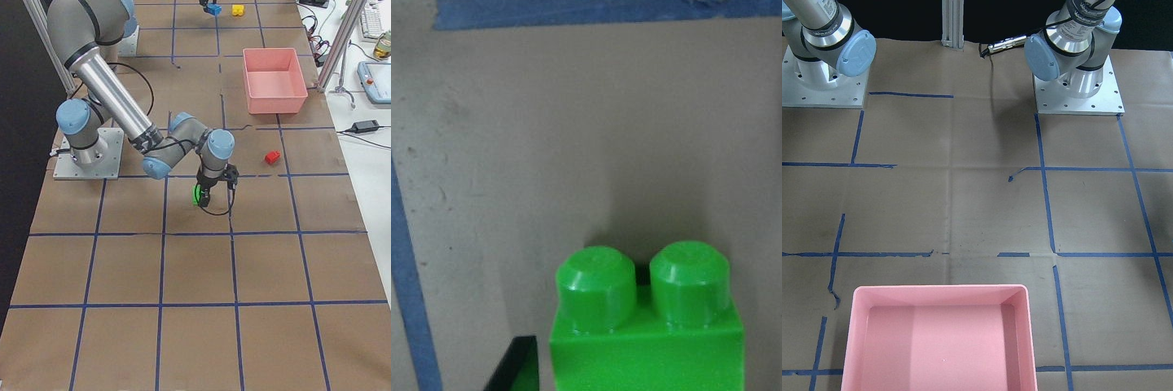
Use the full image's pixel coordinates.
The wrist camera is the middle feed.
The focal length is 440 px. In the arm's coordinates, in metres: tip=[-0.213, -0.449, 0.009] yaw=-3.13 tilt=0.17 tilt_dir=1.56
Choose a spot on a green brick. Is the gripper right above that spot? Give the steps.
Green brick: pixel (647, 357)
Going straight down, the gripper lands at: (670, 347)
Offset right in the image ≈ -0.009 m
Offset up in the image ≈ 0.007 m (as if seen from straight overhead; perspective puts the point's pixel below the landing spot)
Image right, in the arm's axes = (cos(yaw), sin(yaw)) = (cos(-3.13), sin(-3.13)) = (-1.000, -0.012)
Image up, in the arm's axes = (-sin(yaw), cos(yaw)) = (0.012, -1.000)
Move = offset right × image right + offset up × image up = -0.009 × (-1.000, -0.012) + 0.007 × (0.012, -1.000) = (0.009, -0.007) m
Goal = tip + move = (-0.213, -0.449) + (0.009, -0.007) = (-0.204, -0.456) m
Length of the move = √(0.009² + (-0.007)²) = 0.011 m
Lined up (within 0.02 m)? 0.011 < 0.02, so yes
